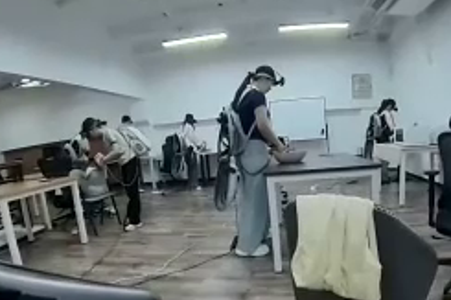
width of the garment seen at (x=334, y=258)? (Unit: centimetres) 18.3
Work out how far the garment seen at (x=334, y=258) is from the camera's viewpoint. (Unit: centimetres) 60.2
